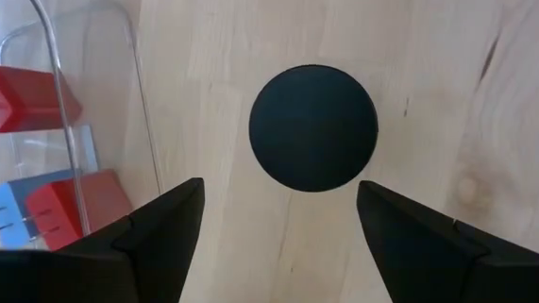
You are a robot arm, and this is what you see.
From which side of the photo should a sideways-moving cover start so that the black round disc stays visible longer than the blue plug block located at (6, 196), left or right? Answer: left
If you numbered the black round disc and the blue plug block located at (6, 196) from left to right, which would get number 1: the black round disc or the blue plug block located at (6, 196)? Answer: the blue plug block
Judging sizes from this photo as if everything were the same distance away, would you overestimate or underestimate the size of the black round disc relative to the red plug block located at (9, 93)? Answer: overestimate
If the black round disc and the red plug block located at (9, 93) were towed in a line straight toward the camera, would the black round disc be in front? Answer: yes
